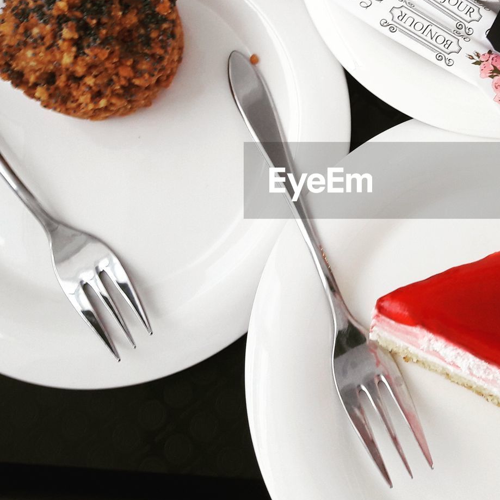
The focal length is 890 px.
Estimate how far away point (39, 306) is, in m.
0.306
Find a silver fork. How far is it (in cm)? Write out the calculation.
Pixel: (350, 334)
Edges: (235, 52), (409, 473)
Size in the image = √((409 - 235)² + (473 - 52)²) = 456 px
Actual size ≈ 15.1 cm
Depth = focal length × actual size / size in the image = 890 × 15.1 / 456 = 29.5 cm
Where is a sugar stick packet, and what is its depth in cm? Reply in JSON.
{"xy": [424, 12], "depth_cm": 28.8}
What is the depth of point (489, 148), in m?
0.295
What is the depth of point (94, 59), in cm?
28.0
